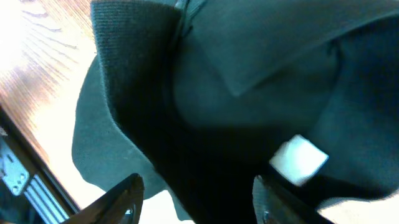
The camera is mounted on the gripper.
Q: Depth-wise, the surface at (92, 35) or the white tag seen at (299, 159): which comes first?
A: the white tag seen at (299, 159)
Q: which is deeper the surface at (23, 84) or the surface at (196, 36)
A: the surface at (23, 84)
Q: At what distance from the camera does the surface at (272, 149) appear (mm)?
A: around 170 mm
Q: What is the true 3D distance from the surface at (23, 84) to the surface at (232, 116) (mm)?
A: around 344 mm
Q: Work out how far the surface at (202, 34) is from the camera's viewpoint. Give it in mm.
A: around 173 mm
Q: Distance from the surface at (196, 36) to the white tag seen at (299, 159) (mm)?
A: around 131 mm
